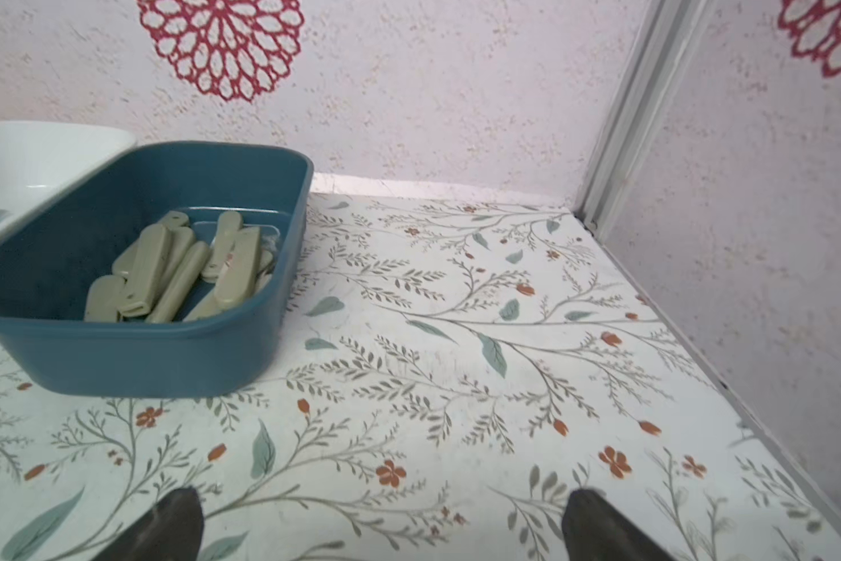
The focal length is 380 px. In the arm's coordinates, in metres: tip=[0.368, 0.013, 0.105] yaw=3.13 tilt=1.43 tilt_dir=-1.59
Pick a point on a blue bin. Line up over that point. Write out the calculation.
Blue bin: at (17, 293)
Going straight down, the gripper lands: below the picture
Offset right in the picture ≈ -0.214 m
Offset up in the picture ≈ 0.132 m
Picture right, in the arm's axes = (cos(yaw), sin(yaw)) = (cos(3.13), sin(3.13)) = (-1.000, 0.012)
Picture up, in the arm's axes = (-sin(yaw), cos(yaw)) = (-0.012, -1.000)
Move = offset right × picture right + offset up × picture up = -0.214 × (-1.000, 0.012) + 0.132 × (-0.012, -1.000) = (0.212, -0.135) m
Target = tip + move = (0.368, 0.013) + (0.212, -0.135) = (0.580, -0.122) m
Length of the move = √(0.212² + (-0.135)²) = 0.251 m
Lined up before moving (within 0.02 m)? 0.251 ≥ 0.02, so no
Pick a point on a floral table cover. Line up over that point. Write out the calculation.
Floral table cover: at (481, 379)
Going straight down, the gripper lands: below the picture
Offset right in the picture ≈ 0.068 m
Offset up in the picture ≈ 0.135 m
Picture right, in the arm's axes = (cos(yaw), sin(yaw)) = (cos(3.13), sin(3.13)) = (-1.000, 0.012)
Picture up, in the arm's axes = (-sin(yaw), cos(yaw)) = (-0.012, -1.000)
Move = offset right × picture right + offset up × picture up = 0.068 × (-1.000, 0.012) + 0.135 × (-0.012, -1.000) = (-0.070, -0.134) m
Target = tip + move = (0.368, 0.013) + (-0.070, -0.134) = (0.298, -0.121) m
Length of the move = √((-0.070)² + (-0.134)²) = 0.151 m
Lined up before moving (within 0.02 m)? 0.151 ≥ 0.02, so no
